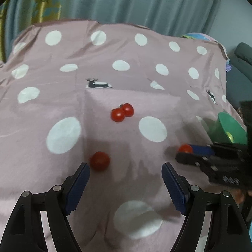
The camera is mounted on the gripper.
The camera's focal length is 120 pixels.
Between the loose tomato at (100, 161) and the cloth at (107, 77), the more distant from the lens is the cloth.
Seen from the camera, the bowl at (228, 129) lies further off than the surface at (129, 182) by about 12.4 cm.
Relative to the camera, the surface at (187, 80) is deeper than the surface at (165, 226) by 41.3 cm.
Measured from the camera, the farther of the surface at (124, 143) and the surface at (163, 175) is the surface at (124, 143).
